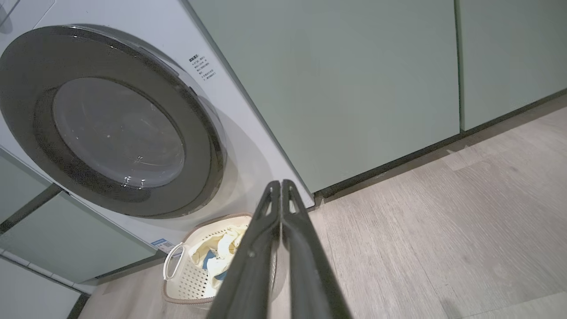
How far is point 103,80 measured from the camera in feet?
1.341

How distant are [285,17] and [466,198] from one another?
54.7 centimetres

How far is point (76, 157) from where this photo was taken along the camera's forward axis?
0.513 metres

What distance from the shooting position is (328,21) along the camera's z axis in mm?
367

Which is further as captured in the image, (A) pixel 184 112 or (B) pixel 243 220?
(B) pixel 243 220

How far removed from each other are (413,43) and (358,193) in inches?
15.85

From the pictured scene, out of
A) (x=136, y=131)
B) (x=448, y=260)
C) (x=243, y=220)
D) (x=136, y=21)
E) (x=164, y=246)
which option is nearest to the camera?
(x=136, y=21)

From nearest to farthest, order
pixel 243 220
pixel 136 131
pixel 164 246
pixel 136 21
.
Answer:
pixel 136 21
pixel 136 131
pixel 243 220
pixel 164 246

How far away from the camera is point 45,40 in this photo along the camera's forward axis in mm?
336

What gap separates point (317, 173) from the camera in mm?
571

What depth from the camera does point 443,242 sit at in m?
0.443

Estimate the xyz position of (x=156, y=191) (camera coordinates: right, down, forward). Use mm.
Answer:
(-329, 88, 566)

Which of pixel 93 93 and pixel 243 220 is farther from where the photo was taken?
pixel 243 220

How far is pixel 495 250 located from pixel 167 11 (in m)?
0.719

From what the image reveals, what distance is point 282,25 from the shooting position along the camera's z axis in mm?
365

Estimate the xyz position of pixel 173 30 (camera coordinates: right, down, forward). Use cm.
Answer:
(-18.1, -21.4, 35.9)

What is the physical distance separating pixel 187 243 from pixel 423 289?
60.7 centimetres

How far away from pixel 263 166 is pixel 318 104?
8.02 inches

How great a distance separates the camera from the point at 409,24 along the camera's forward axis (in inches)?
14.91

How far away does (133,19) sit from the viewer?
346mm

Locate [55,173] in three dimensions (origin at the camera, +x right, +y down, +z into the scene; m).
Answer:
(-0.537, 0.037, 0.494)

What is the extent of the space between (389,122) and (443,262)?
1.008 feet

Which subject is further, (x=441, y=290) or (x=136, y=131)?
(x=136, y=131)
